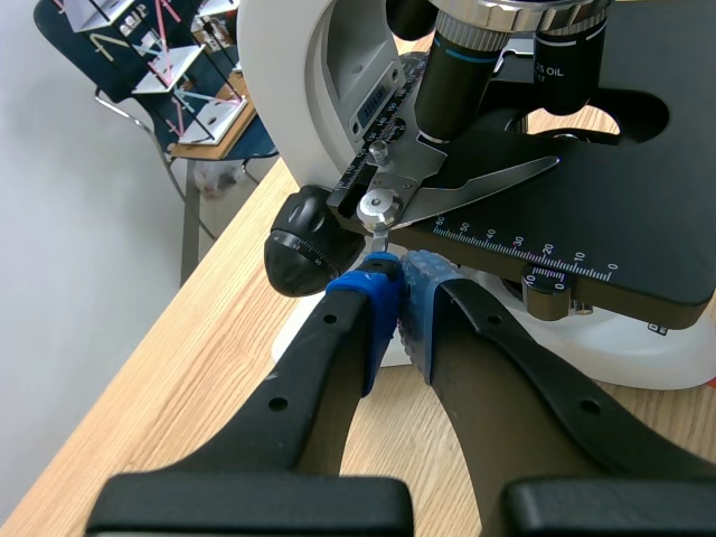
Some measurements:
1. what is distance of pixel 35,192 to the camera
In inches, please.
42.9 in
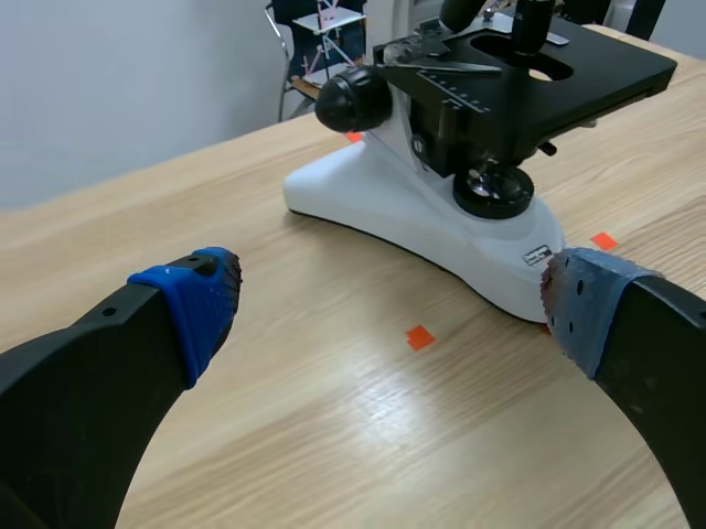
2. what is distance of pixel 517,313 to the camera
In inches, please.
13.6 in
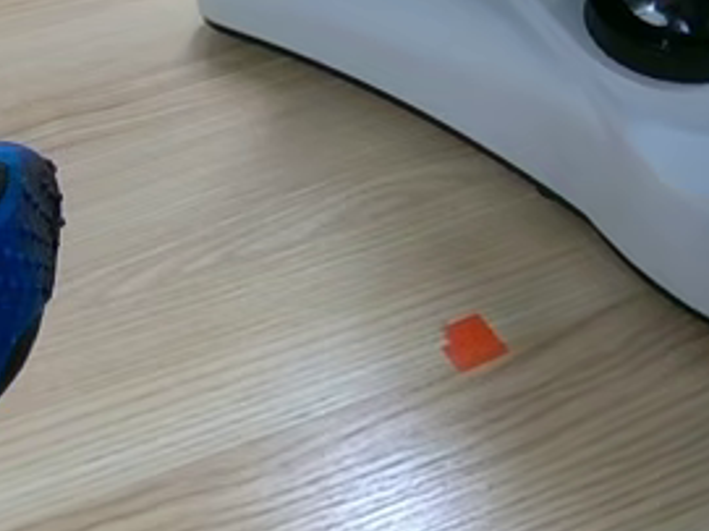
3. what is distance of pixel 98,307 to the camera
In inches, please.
14.8 in
